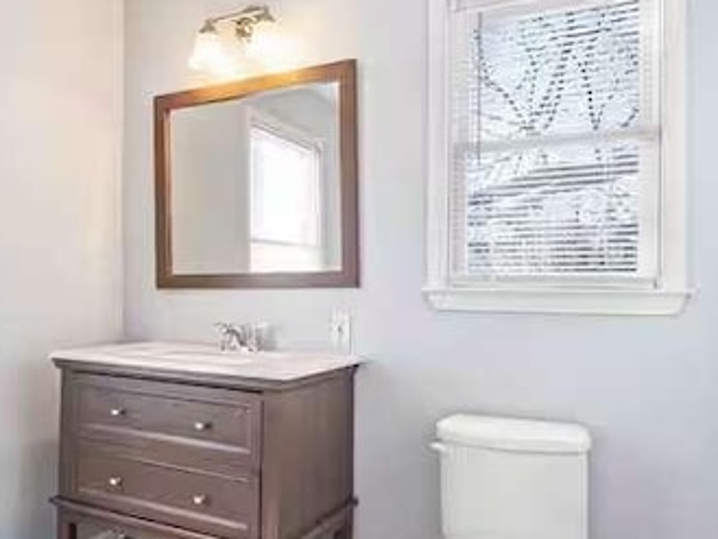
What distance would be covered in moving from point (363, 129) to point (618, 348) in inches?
43.2

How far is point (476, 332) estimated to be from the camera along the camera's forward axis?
7.61 feet

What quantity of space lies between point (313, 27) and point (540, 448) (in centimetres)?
165

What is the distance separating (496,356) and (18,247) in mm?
1743

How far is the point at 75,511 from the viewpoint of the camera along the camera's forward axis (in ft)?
7.61

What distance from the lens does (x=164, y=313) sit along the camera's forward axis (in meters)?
2.85

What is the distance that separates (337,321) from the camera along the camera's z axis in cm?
252

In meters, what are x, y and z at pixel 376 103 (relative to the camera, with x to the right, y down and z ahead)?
(0.05, -0.58, 2.47)

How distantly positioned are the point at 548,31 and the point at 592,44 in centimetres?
14

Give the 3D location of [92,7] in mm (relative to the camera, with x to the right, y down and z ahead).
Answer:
(-1115, -1093, 2814)

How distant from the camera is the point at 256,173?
269 cm

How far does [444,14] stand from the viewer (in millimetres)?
2374

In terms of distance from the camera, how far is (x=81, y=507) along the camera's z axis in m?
2.31

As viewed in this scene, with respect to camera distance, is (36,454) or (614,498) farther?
(36,454)

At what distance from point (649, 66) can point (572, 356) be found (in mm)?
880

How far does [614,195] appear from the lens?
2.18m

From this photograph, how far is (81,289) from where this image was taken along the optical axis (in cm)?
275

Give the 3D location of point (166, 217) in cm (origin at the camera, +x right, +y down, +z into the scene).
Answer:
(-81, -22, 284)

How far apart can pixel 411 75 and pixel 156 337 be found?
4.82 feet

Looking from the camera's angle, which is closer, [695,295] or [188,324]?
[695,295]
